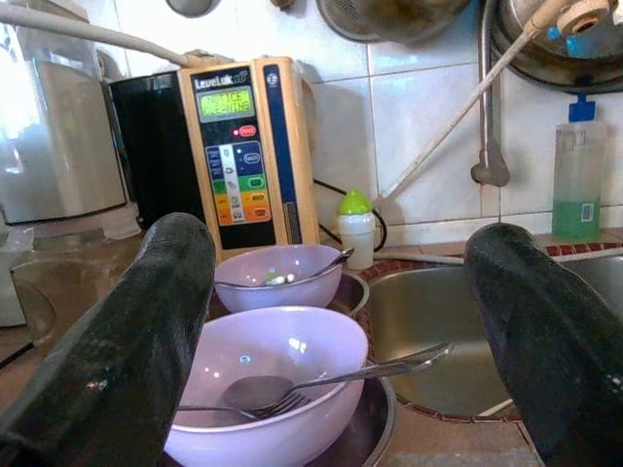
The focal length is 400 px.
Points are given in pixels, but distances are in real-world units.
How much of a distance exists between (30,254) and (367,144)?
462mm

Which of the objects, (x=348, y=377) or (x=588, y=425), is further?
(x=348, y=377)

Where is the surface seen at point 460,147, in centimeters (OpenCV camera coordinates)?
(23.0, -13.5, 60.9)

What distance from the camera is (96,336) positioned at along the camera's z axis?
2.41 inches

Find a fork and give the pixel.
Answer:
[265,412]

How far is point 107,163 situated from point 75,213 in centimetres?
7.1

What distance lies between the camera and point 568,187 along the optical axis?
56.3 centimetres

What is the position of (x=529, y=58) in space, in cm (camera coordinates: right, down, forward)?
(29.9, -24.2, 53.8)

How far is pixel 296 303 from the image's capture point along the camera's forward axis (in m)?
0.37

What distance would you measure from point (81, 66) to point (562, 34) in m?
0.49

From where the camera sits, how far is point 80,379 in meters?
0.06

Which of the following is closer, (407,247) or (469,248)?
(469,248)

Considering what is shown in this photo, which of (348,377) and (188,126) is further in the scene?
(188,126)

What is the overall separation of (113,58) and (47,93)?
0.32 metres

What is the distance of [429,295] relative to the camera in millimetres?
569

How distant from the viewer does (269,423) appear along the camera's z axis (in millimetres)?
196

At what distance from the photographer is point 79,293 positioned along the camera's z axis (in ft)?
1.24

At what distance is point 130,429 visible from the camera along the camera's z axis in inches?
2.41
